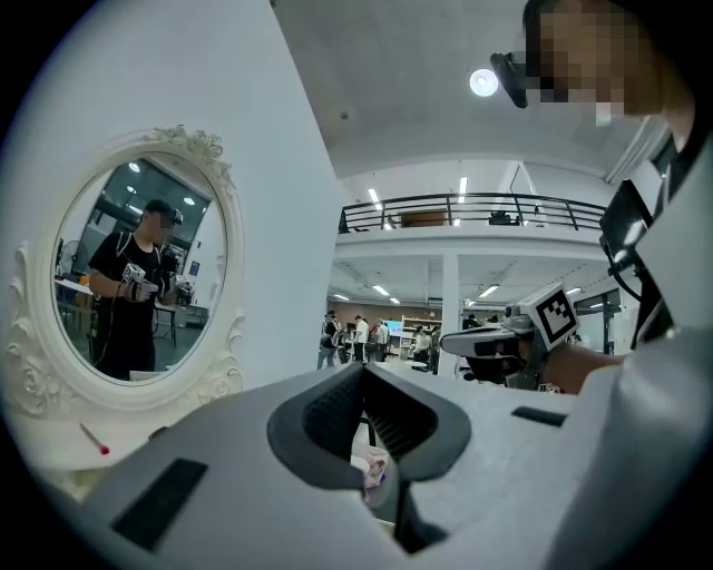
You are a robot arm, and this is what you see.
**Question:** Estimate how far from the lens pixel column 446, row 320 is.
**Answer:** About 7.1 ft

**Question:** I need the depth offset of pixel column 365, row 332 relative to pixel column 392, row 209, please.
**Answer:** About 5.7 ft

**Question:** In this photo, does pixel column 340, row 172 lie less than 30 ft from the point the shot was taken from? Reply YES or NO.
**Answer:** YES

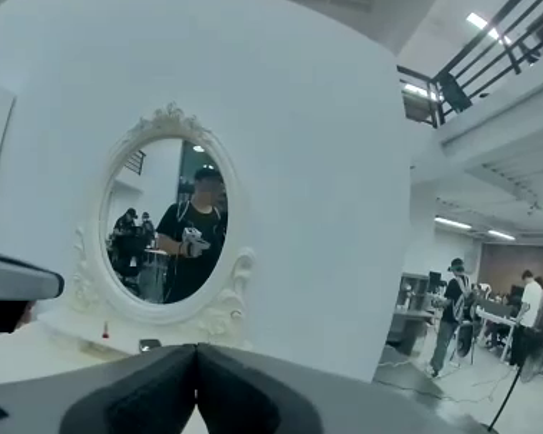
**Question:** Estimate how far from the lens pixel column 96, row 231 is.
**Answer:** About 1.9 ft

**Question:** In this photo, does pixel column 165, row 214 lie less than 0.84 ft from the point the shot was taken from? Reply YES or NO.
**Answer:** NO

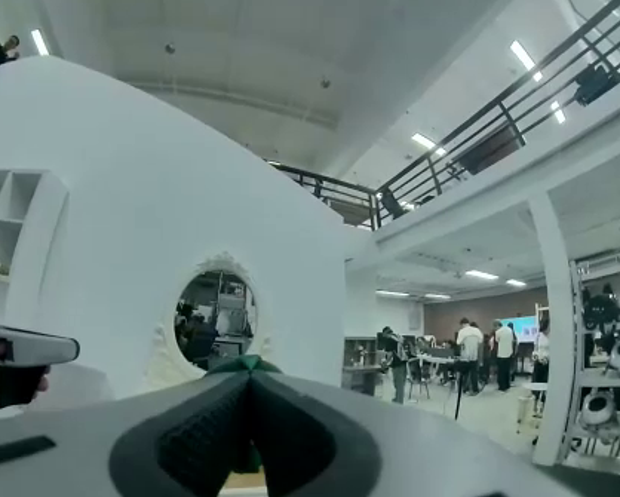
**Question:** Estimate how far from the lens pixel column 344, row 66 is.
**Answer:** About 11.9 ft

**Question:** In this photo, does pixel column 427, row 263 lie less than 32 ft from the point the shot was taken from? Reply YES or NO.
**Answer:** YES

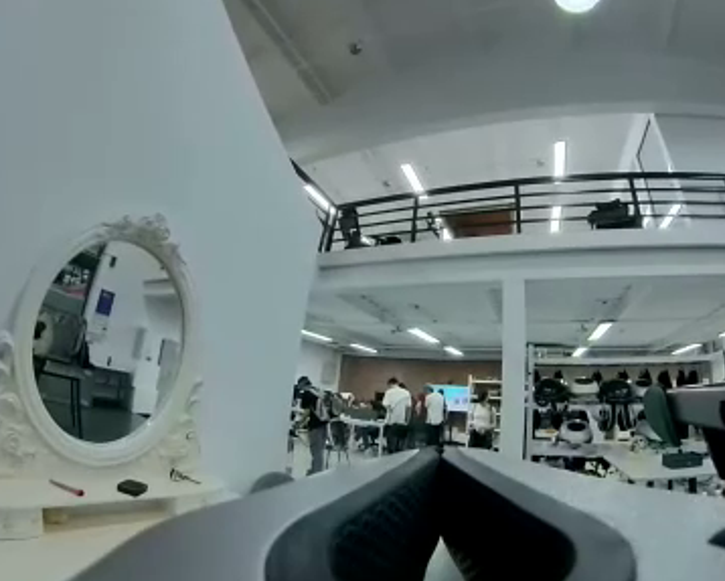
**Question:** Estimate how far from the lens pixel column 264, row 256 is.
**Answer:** About 4.3 ft

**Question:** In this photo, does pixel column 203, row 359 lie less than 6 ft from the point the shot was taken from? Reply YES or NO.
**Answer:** YES

